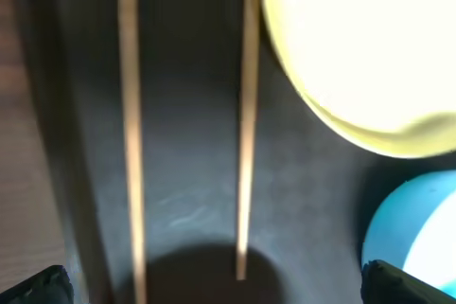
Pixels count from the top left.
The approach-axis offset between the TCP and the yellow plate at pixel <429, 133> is 4.0in.
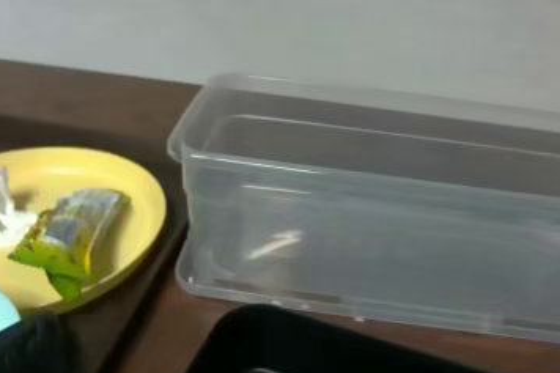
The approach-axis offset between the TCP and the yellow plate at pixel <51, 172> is 11.9in.
